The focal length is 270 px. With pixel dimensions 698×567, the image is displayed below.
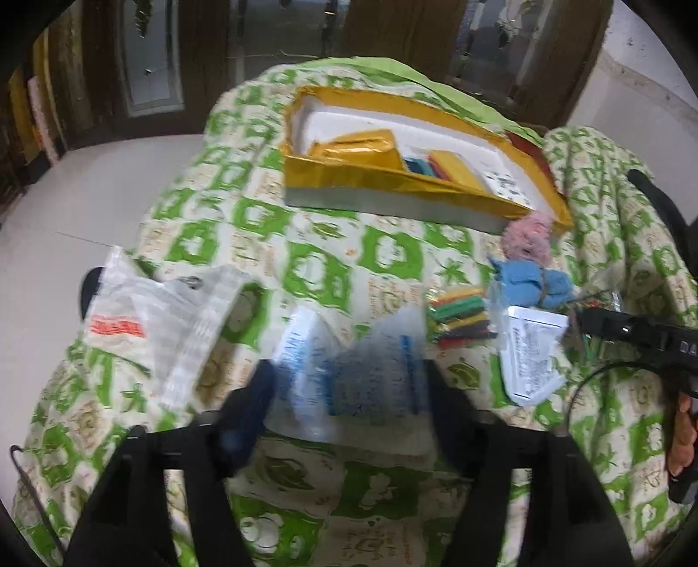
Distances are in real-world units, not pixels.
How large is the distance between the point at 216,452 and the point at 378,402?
0.07 meters

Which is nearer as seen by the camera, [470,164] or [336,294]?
[336,294]

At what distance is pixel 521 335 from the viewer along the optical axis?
0.17 metres

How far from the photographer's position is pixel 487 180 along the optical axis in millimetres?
233

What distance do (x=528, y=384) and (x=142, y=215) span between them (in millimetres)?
1144

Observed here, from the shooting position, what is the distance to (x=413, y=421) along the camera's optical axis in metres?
0.11

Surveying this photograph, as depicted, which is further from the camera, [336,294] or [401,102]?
[401,102]

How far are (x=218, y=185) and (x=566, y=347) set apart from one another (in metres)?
0.31

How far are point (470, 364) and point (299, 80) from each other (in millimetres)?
426

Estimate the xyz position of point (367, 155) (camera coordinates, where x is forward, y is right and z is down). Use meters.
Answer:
(0.167, 0.014, -0.096)

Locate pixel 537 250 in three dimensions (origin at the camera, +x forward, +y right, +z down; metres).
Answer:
(0.186, 0.163, -0.037)

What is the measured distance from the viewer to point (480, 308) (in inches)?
6.49

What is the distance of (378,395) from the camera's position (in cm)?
11.3

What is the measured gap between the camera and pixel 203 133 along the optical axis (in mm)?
1074

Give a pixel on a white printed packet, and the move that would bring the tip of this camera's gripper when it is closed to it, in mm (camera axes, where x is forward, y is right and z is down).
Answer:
(532,353), offset (24, 132, 8)

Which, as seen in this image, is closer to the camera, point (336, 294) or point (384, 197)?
point (336, 294)

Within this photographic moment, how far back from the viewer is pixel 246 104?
0.992 ft

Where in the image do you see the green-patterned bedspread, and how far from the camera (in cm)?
(306, 271), 15.8 cm

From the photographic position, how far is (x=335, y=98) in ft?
0.86
